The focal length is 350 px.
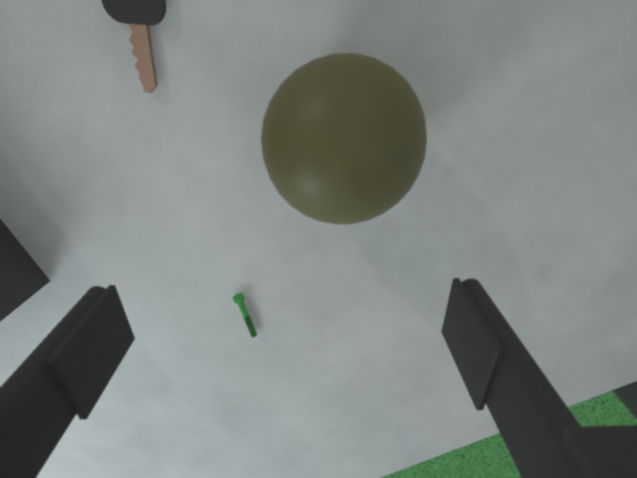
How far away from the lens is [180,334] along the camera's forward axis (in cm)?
21.9

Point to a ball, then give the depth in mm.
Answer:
(343, 138), 102 mm

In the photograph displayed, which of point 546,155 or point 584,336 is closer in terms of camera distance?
point 546,155

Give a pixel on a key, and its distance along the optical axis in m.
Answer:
(140, 34), 0.140 m

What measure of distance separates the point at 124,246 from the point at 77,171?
0.144ft

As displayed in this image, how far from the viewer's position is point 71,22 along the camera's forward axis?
0.141m

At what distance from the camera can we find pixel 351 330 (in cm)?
21.5

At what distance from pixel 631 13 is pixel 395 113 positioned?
11.7 centimetres

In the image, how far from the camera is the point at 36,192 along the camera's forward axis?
0.176 metres

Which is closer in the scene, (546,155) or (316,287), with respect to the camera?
(546,155)

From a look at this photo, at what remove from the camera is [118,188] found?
0.175m

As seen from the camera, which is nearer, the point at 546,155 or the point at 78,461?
the point at 546,155

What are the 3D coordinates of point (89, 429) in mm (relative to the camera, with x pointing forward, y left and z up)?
(267, 177, -147)

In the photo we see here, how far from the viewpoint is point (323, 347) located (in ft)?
0.728

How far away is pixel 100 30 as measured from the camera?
0.467 ft

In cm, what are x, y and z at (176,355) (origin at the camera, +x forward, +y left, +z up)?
(22.8, 9.3, -7.6)

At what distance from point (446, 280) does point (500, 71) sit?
107mm

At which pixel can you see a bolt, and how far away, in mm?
[245,314], 204 mm

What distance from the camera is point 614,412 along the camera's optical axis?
1.310 m

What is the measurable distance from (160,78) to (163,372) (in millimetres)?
186
